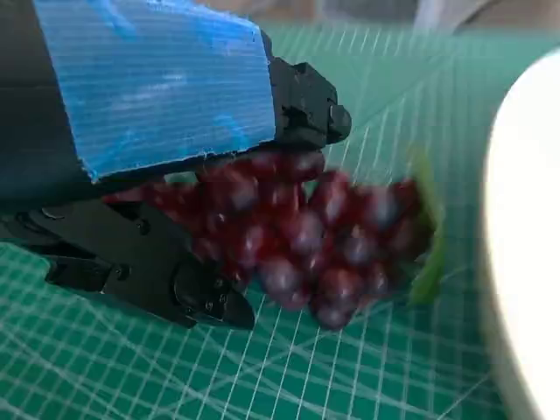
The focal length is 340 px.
What depth does the camera see point x=360, y=52 at?
a: 55 cm
b: 29 cm
b
What's the range from the camera to point x=76, y=379?
a: 30 cm
b: 15 cm
c: 59 cm
d: 7 cm
b
Find the distance between point x=55, y=66 and the camera.
a: 5 cm
b: 3 cm
a
